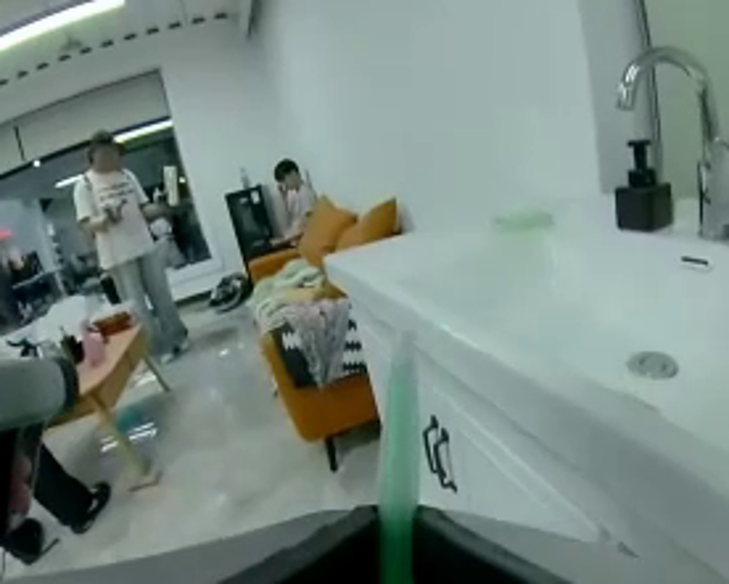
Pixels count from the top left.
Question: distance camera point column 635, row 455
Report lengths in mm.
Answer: Maybe 159 millimetres.

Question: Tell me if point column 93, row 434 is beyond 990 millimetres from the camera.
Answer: yes

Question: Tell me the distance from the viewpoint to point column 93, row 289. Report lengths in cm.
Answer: Point column 93, row 289 sits about 395.7 centimetres away.

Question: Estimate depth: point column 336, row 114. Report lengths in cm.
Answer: Looks like 209.9 centimetres.

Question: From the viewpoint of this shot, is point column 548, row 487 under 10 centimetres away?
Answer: no

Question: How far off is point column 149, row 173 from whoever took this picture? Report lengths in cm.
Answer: Somewhere near 390.9 centimetres.

